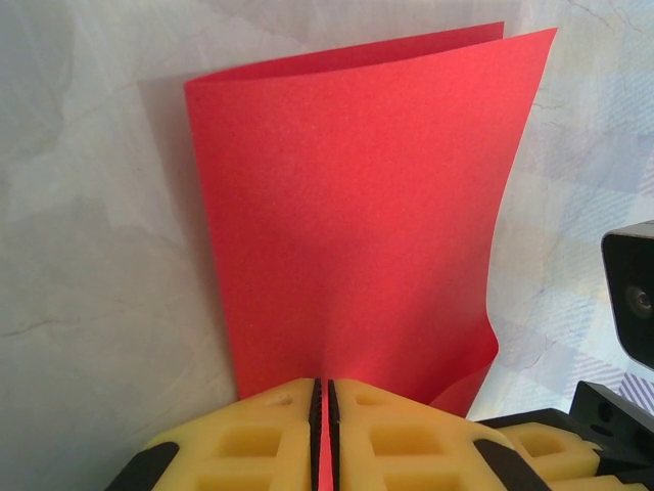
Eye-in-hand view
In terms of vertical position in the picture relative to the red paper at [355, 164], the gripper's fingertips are further down.
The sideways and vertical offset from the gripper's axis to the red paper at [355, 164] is 6 millimeters to the right and 53 millimeters up.
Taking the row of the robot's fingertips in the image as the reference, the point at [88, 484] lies below it.
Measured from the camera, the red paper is 78 millimeters away.
